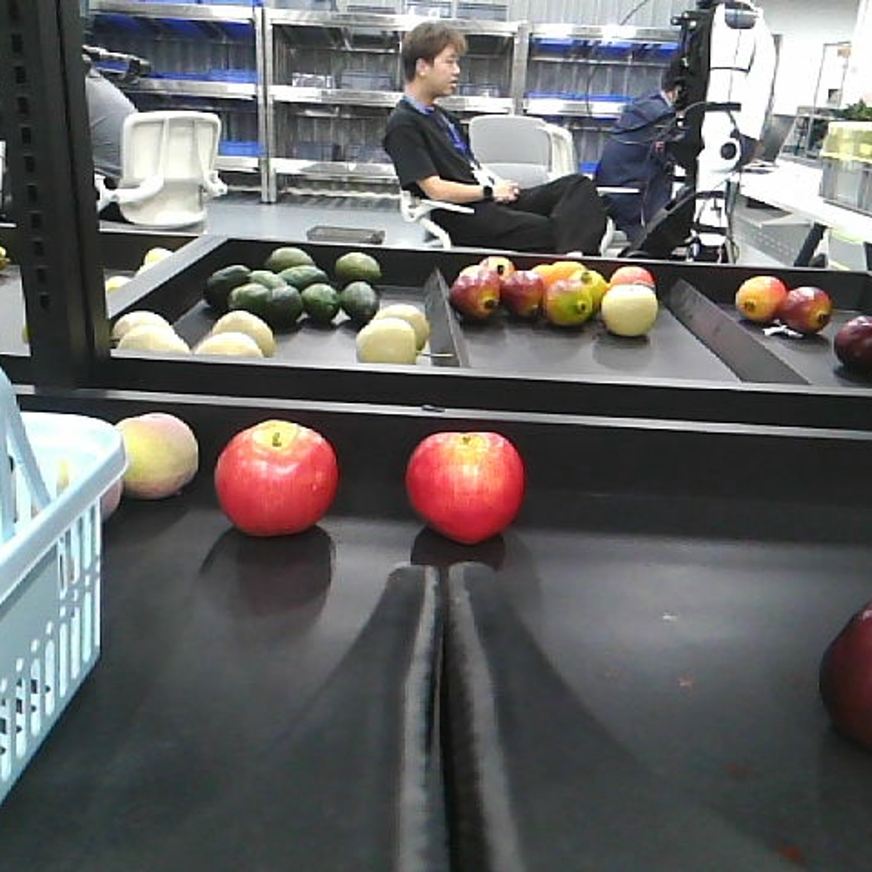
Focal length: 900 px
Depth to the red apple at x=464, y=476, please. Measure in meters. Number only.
0.711
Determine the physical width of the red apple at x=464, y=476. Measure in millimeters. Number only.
96
